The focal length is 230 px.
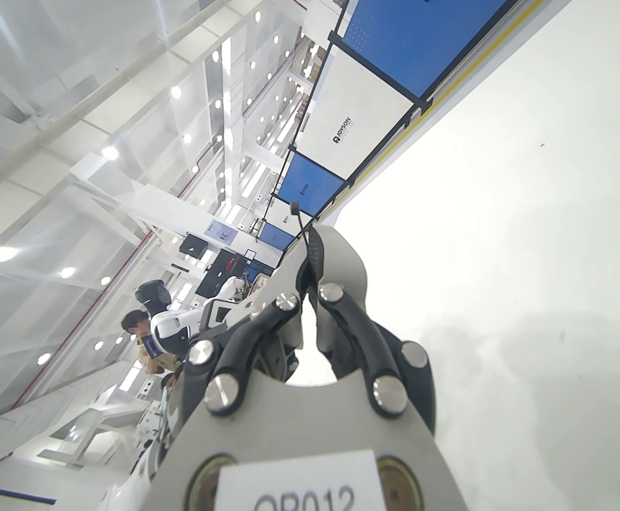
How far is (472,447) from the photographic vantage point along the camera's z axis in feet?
0.48

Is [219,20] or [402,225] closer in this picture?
[402,225]

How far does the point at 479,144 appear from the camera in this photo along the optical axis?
0.949 ft

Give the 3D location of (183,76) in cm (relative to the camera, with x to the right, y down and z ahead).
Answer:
(-303.7, -388.4, 503.3)

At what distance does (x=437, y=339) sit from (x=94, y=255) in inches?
304.65

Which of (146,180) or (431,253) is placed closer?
(431,253)

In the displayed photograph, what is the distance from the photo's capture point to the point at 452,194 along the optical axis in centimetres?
29.1

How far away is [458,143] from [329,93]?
244.3cm

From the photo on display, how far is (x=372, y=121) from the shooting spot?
2.40m

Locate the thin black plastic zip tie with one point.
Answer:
(297, 213)

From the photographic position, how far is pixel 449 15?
5.110 feet

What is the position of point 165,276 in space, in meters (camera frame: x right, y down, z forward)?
(-4.386, 0.991, 6.383)

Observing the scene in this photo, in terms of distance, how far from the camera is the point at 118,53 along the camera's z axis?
14.646 ft

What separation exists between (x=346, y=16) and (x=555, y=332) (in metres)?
2.51

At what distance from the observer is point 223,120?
22.197 feet

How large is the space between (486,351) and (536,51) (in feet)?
1.24

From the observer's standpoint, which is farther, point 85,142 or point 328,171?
point 85,142

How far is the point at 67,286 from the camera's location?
16.318 ft
